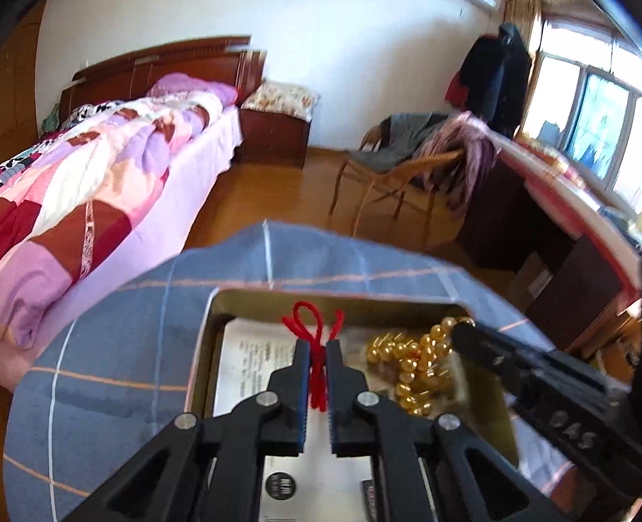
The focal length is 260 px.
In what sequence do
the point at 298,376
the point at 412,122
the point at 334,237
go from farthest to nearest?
the point at 412,122 → the point at 334,237 → the point at 298,376

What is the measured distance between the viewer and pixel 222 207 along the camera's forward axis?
1391 millimetres

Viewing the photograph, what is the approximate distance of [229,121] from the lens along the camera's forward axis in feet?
4.682

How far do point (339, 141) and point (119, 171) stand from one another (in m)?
2.014

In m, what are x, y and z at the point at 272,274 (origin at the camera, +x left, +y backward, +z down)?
(0.043, -0.234, 0.012)

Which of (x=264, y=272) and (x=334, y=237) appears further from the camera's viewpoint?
(x=334, y=237)

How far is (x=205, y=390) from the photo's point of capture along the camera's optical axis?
0.444 feet

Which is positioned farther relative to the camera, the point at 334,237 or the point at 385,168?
the point at 385,168

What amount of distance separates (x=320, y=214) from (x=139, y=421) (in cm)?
143.6

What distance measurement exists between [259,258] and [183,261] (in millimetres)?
73

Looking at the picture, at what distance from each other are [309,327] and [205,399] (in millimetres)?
95

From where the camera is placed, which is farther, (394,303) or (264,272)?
(264,272)

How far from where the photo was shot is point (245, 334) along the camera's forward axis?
0.608 ft

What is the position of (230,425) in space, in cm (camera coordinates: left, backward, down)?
(2.5, -6.0, 4.5)

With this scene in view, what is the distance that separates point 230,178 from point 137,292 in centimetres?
167.5

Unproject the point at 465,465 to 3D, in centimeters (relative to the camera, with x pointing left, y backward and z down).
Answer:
(-3.6, -4.2, 4.8)

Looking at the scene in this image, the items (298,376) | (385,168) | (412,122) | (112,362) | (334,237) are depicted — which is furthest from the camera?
(412,122)

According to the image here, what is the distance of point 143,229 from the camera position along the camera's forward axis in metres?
0.565

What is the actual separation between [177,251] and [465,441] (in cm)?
93.8

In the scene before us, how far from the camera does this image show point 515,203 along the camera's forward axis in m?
1.098

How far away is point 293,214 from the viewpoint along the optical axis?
1.446 metres

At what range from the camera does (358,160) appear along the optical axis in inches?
43.06

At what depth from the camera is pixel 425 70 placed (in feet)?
5.717
